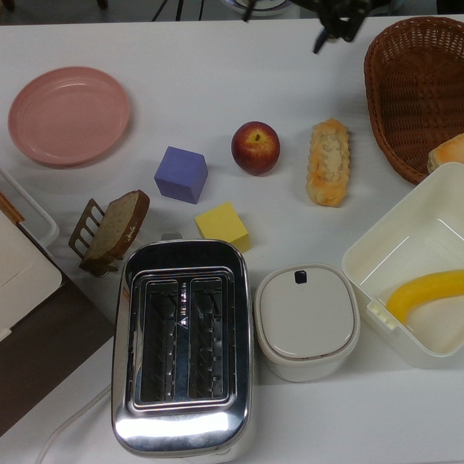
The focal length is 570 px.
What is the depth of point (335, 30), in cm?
66.9
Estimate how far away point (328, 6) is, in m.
0.633
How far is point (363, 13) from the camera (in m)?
0.629
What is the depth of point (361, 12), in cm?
62.9
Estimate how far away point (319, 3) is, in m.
0.620
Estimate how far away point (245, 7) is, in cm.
66.8
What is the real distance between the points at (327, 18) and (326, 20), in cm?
0.4
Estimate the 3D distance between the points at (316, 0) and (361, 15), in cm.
5.3
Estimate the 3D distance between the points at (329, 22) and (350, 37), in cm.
3.4
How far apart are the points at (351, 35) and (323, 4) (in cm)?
5.3
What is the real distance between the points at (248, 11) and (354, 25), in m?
0.125
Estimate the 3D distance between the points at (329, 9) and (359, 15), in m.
0.041
